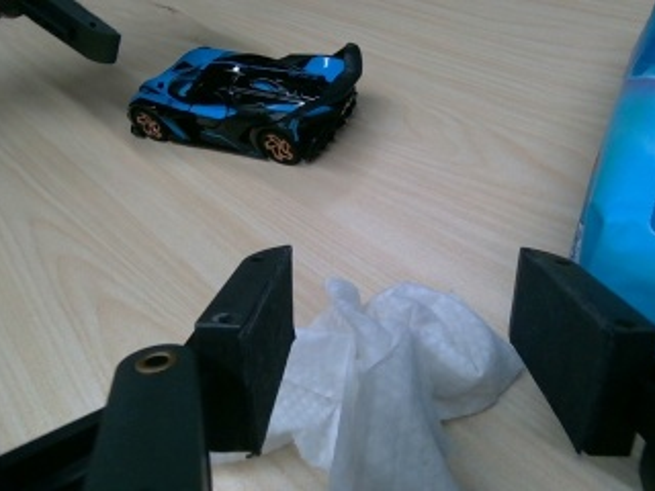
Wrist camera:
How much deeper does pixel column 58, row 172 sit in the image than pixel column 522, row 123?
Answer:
Around 1.7 inches
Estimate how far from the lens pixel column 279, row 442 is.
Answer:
Around 5.6 inches
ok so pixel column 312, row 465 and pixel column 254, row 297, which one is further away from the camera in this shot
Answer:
Pixel column 312, row 465
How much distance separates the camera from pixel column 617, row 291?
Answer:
Around 4.2 inches
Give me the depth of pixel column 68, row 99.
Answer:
Around 12.9 inches
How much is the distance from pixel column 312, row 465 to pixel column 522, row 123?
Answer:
Around 7.5 inches
